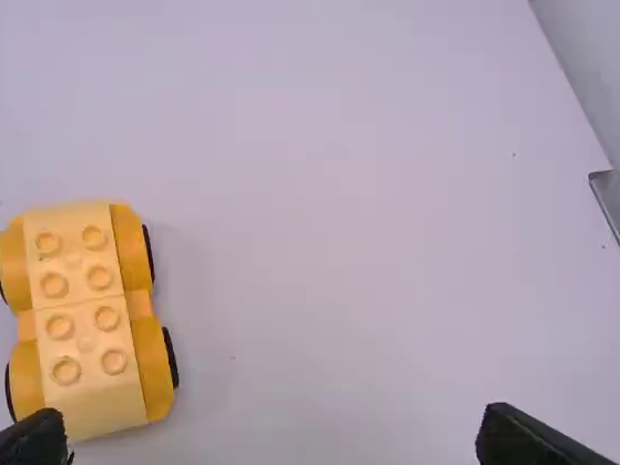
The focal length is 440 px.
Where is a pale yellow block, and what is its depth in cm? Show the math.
Location: (87, 350)
Edges: (76, 304), (100, 435)
Size in the image = sqrt((100 - 76)^2 + (435 - 304)^2) = 133 px
True size ≈ 4.9 cm
Distance from the camera = focal length * true size / size in the image = 440 * 4.9 / 133 = 16.2 cm
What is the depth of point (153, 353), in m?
0.164
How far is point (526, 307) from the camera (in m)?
0.257
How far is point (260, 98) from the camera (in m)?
0.257
